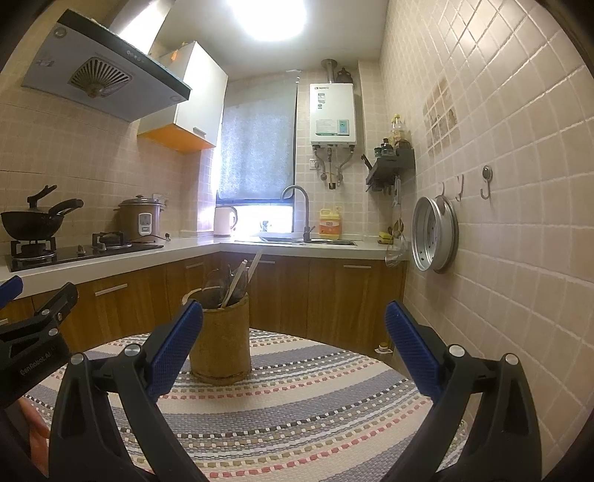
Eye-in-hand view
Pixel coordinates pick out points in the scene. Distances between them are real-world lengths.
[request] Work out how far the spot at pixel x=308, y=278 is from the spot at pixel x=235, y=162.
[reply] Best guess: 120.9 centimetres.
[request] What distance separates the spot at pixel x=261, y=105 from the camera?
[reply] 173.2 centimetres or so.
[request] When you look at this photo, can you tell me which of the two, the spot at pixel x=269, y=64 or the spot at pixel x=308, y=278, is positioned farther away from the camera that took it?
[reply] Probably the spot at pixel x=269, y=64.
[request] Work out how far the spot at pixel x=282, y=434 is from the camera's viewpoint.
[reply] It's about 18.9 centimetres away.
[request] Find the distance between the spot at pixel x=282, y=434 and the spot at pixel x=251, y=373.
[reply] About 12.8 centimetres, straight-line.
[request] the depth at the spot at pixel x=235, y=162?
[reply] 180.7 centimetres from the camera.
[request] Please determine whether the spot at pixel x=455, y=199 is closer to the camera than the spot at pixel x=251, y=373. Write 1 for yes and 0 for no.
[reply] 0
